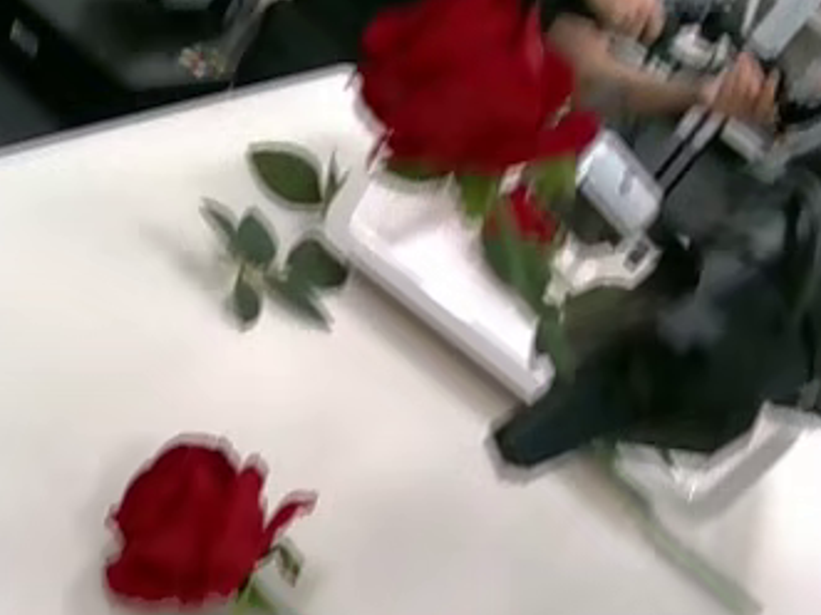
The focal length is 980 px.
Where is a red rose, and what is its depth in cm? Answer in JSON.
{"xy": [189, 522], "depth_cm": 41.4}
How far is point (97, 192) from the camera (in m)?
0.67
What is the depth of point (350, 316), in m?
0.71
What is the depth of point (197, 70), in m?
2.31
